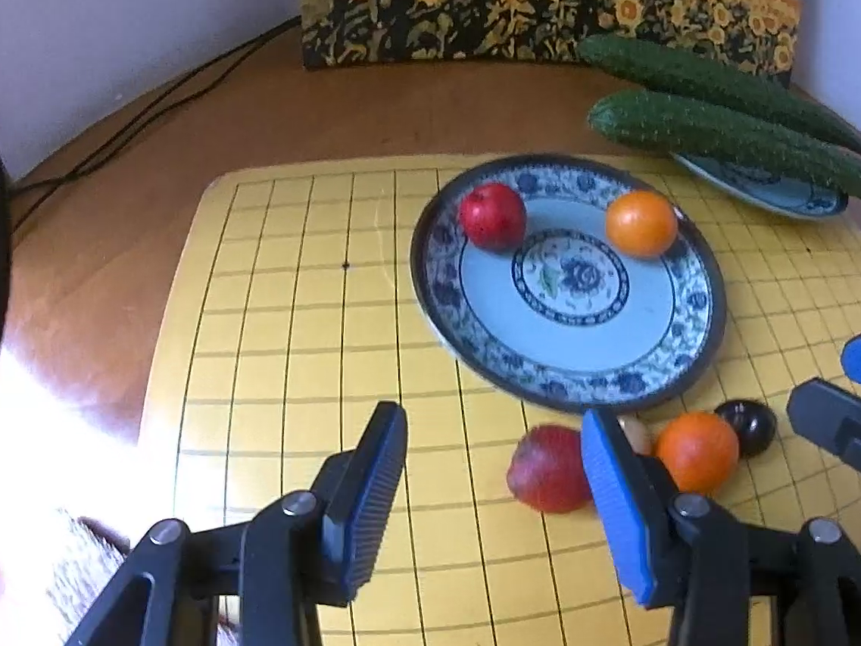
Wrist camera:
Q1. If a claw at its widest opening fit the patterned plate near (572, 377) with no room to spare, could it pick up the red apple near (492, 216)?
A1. yes

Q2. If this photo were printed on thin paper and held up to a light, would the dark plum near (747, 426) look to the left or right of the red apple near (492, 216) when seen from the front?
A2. right

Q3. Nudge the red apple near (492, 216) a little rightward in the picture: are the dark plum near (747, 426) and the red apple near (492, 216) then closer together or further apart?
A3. closer together

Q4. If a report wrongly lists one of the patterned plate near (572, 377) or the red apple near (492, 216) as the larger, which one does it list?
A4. the red apple

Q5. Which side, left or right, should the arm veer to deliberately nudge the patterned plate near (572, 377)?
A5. right

